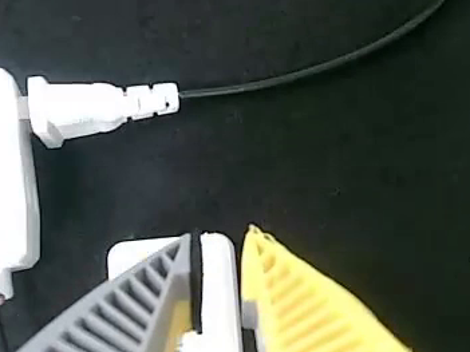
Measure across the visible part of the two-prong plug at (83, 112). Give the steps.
Physical span ≈ 3.9 cm
Edge pixels: (28, 112), (172, 112)
Apparent span = 172 - 28 = 144 px
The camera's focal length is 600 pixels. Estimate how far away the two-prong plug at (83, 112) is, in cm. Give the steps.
Depth = focal length * physical span / apparent span = 600 * 3.9 / 144 = 16.2 cm
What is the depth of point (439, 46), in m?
0.18
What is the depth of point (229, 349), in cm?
14.7
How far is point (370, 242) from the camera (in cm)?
16.6
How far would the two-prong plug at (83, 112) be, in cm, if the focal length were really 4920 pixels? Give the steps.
Depth = focal length * physical span / apparent span = 4920 * 3.9 / 144 = 133.2 cm
